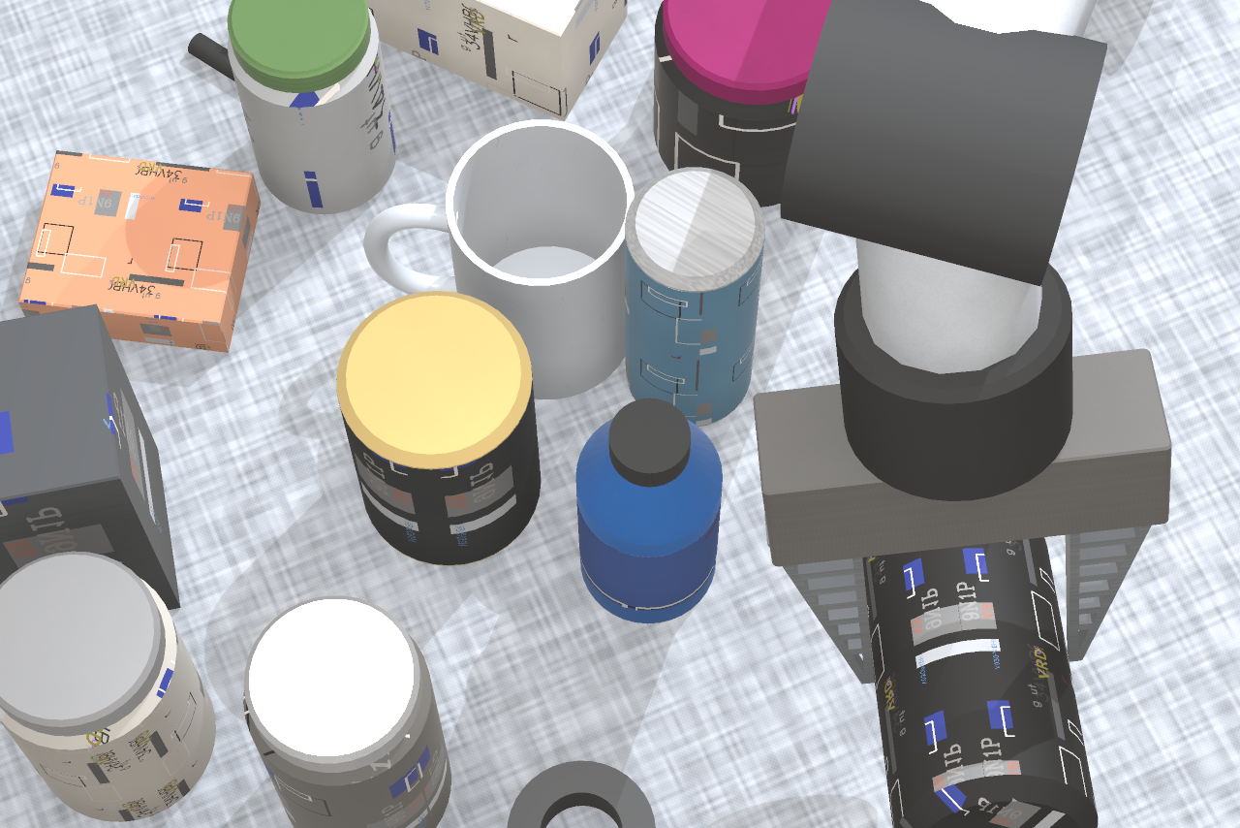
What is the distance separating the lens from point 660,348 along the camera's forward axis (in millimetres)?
1020

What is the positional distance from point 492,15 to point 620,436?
236mm

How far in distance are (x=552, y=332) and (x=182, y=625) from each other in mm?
193

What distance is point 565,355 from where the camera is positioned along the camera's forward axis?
41.51 inches

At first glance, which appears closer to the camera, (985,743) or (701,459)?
(985,743)

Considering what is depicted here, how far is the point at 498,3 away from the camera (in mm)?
1089

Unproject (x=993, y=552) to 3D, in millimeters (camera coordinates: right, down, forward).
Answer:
(128, 47, 889)

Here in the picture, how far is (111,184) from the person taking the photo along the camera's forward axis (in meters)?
1.103

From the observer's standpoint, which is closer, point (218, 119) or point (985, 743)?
point (985, 743)

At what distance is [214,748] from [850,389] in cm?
37.8

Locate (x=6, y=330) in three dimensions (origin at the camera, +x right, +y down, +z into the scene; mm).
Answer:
(-226, -31, 953)

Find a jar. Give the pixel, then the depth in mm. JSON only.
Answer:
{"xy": [101, 687], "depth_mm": 912}

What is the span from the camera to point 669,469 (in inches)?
37.10

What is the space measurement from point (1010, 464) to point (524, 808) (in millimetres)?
314

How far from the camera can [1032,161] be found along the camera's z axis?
0.670m

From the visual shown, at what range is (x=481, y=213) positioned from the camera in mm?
1065

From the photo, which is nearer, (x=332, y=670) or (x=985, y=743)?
(x=985, y=743)

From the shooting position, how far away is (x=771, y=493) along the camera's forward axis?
0.787 m
